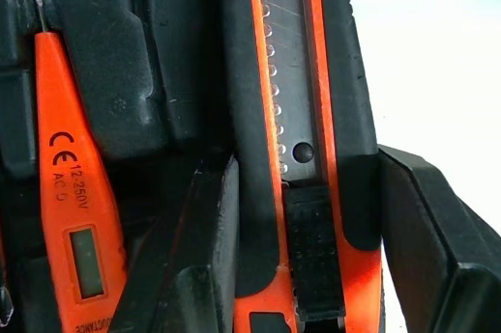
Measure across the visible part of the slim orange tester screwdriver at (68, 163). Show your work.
Actual span ≈ 1.4 cm
Edges: (40, 169), (99, 158)
Span in the image = √((99 − 40)² + (169 − 158)²) = 60 px
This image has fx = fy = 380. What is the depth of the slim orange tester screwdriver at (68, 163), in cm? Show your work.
Depth = focal length × actual span / span in the image = 380 × 1.4 / 60 = 8.9 cm
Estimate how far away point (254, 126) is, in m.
0.095
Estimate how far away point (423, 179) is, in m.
0.077
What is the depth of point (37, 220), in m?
0.099
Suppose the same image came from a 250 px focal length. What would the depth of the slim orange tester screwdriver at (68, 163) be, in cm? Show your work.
Depth = focal length × actual span / span in the image = 250 × 1.4 / 60 = 5.8 cm
